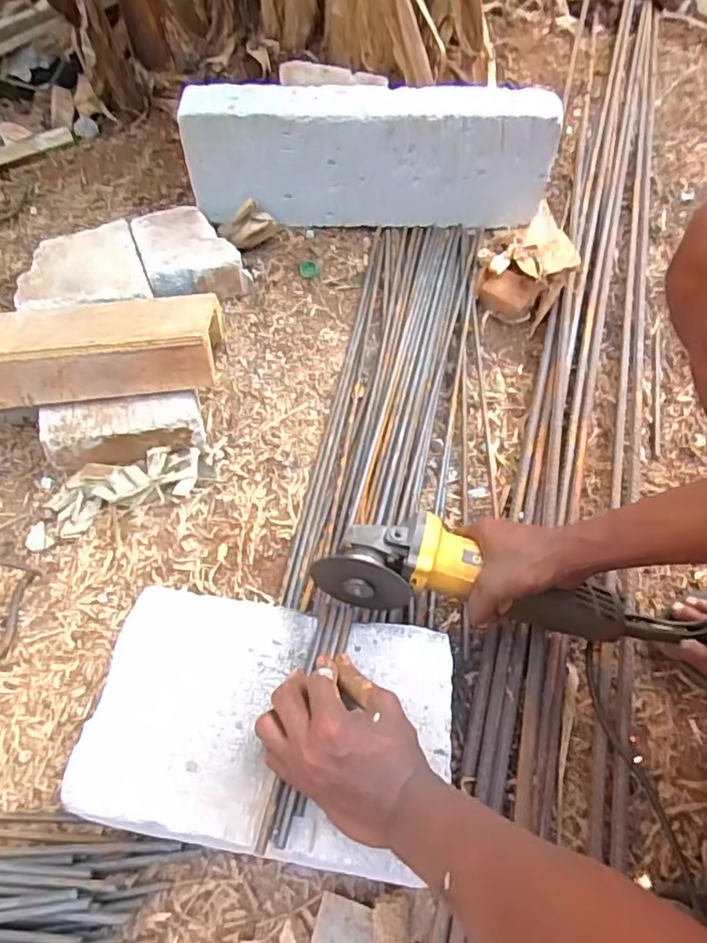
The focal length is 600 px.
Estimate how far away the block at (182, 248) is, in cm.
101.9
